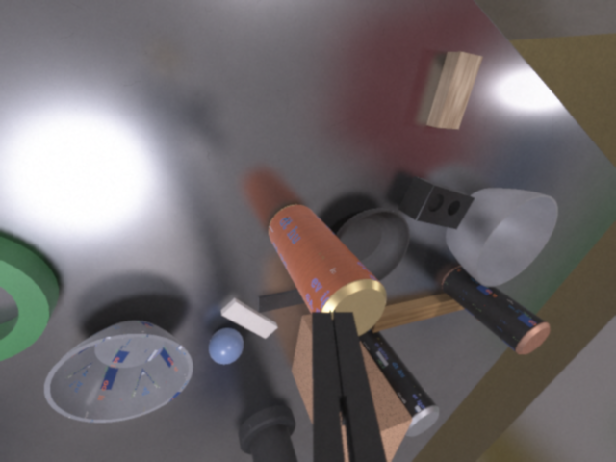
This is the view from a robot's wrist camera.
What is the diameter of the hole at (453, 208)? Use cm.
1.9
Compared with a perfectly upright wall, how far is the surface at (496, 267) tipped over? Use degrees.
11
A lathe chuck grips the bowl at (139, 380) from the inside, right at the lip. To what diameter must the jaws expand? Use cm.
10.5
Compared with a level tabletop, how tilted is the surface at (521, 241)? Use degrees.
78
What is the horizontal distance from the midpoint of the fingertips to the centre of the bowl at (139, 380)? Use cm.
20.2
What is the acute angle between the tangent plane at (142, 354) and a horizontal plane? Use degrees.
0
